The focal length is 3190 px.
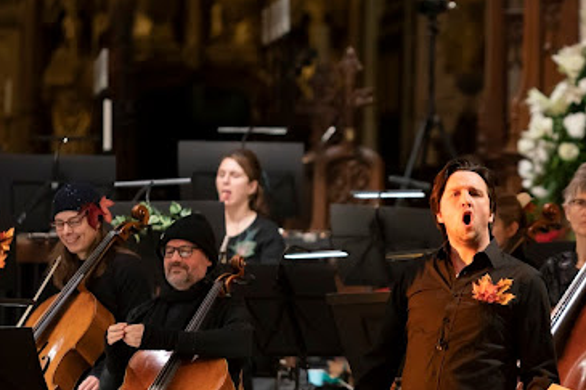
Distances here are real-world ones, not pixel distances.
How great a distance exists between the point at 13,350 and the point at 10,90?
1765cm

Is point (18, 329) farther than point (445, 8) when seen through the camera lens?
No

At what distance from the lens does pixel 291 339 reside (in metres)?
12.9

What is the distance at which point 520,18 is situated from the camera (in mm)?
22445

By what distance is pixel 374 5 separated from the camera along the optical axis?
97.5ft

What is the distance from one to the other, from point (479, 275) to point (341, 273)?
17.6ft

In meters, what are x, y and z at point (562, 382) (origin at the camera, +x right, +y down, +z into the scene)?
(0.85, 0.59, 10.05)

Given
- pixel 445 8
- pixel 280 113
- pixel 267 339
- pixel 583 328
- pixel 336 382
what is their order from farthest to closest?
pixel 280 113 > pixel 445 8 > pixel 336 382 > pixel 267 339 > pixel 583 328

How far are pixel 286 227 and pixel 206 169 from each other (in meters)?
5.94

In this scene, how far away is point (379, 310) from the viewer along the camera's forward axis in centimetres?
1162

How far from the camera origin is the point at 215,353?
10812mm

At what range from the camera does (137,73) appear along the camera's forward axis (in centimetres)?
2872

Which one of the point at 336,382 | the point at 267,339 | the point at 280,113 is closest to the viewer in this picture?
the point at 267,339

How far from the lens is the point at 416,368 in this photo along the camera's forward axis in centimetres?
896

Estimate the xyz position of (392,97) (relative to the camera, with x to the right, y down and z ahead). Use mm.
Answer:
(928, -913, 29715)

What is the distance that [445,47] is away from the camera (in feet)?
93.0

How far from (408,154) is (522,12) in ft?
20.9

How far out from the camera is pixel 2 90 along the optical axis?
2840 cm

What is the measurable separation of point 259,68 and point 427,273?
65.0 feet

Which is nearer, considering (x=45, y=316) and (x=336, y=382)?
(x=45, y=316)

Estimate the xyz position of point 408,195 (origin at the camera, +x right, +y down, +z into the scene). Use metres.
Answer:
(0.49, 0.00, 13.45)

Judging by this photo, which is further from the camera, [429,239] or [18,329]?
[429,239]

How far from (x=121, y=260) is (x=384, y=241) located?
2.02 metres
